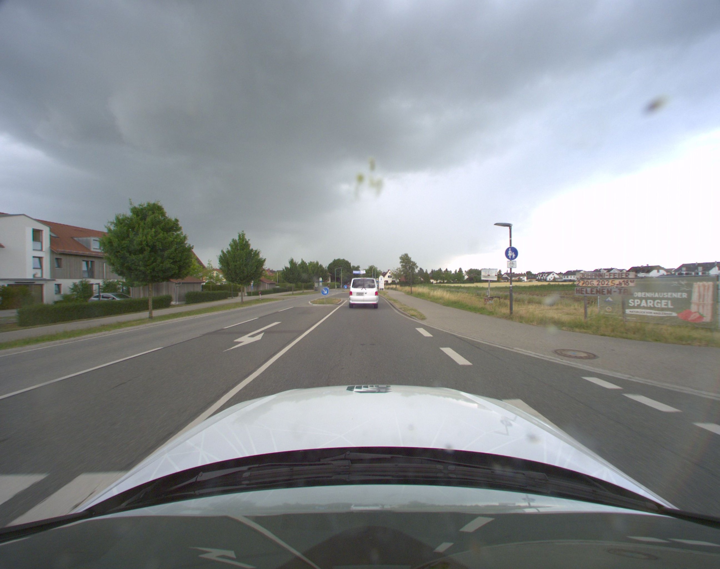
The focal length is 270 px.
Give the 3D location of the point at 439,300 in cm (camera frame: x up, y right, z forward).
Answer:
(-148, 634, 2310)

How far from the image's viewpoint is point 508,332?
8381 mm

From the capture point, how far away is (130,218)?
50.1 feet

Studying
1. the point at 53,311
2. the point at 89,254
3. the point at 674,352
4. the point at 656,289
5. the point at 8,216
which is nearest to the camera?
the point at 674,352

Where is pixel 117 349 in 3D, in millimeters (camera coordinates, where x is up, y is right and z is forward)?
(-1666, -6272, 6828)

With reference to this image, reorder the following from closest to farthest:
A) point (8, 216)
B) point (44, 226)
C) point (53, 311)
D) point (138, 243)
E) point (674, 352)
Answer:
1. point (674, 352)
2. point (138, 243)
3. point (53, 311)
4. point (8, 216)
5. point (44, 226)

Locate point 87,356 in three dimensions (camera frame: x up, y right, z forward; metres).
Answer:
(-1.66, -6.36, 6.16)

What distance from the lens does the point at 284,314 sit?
1394 centimetres

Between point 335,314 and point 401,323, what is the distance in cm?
402

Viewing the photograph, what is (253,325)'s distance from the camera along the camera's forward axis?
10553 millimetres

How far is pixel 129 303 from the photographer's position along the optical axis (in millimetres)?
21487

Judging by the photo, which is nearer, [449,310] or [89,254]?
[449,310]

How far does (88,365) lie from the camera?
5.45m

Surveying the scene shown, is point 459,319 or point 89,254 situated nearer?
point 459,319

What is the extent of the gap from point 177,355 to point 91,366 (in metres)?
1.45

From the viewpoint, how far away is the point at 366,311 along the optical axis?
16.1m

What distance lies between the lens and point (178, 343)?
7.28 m

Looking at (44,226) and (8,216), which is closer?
(8,216)

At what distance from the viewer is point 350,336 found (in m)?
7.84

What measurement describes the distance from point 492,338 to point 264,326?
7.72m

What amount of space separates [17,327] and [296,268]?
33.9 m

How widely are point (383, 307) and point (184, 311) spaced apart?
17.1 meters

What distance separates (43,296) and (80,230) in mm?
12521
